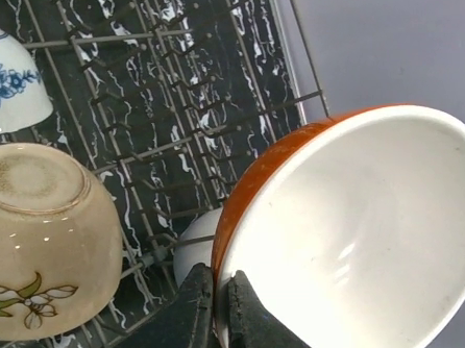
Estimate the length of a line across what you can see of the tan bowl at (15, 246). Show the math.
True size ≈ 10.3 cm
Edge pixels: (13, 144), (13, 340)
Size in the image = 340 − 144 = 196 px
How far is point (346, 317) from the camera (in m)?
0.19
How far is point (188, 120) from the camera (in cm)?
51.8
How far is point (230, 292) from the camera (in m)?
0.12
